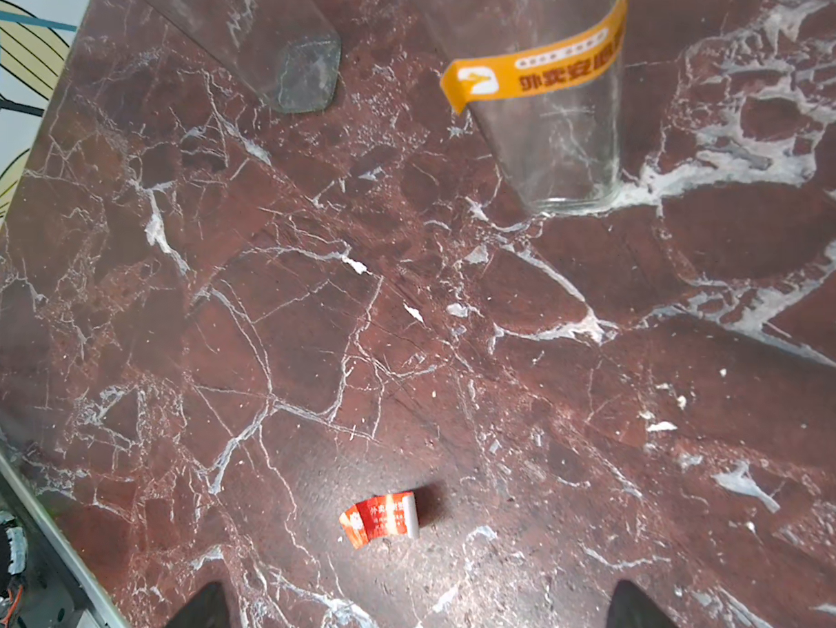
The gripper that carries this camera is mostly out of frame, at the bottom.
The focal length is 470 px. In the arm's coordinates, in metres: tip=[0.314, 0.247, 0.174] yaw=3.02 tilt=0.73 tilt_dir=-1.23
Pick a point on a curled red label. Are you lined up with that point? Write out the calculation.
Curled red label: pixel (379, 519)
Spot straight below the gripper: (532, 498)
Error right in the picture ≈ -0.090 m
Error up in the picture ≈ -0.017 m
Picture right, in the arm's axes = (cos(yaw), sin(yaw)) = (cos(3.02), sin(3.02)) = (-0.993, 0.121)
Picture up, in the arm's axes = (-sin(yaw), cos(yaw)) = (-0.121, -0.993)
Move = error right × picture right + error up × picture up = -0.090 × (-0.993, 0.121) + (-0.017) × (-0.121, -0.993) = (0.091, 0.006) m
Goal = tip + move = (0.314, 0.247) + (0.091, 0.006) = (0.405, 0.253) m
Distance to move = √(0.091² + 0.006²) = 0.091 m
Lined up (within 0.02 m)? 0.091 ≥ 0.02, so no
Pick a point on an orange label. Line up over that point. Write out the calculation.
Orange label: pixel (537, 69)
Spot straight below the gripper: (532, 498)
Error right in the picture ≈ 0.025 m
Error up in the picture ≈ 0.133 m
Picture right, in the arm's axes = (cos(yaw), sin(yaw)) = (cos(3.02), sin(3.02)) = (-0.993, 0.121)
Picture up, in the arm's axes = (-sin(yaw), cos(yaw)) = (-0.121, -0.993)
Move = error right × picture right + error up × picture up = 0.025 × (-0.993, 0.121) + 0.133 × (-0.121, -0.993) = (-0.041, -0.129) m
Goal = tip + move = (0.314, 0.247) + (-0.041, -0.129) = (0.273, 0.118) m
Distance to move = √((-0.041)² + (-0.129)²) = 0.135 m
Already lined up (within 0.02 m)? 0.135 ≥ 0.02, so no
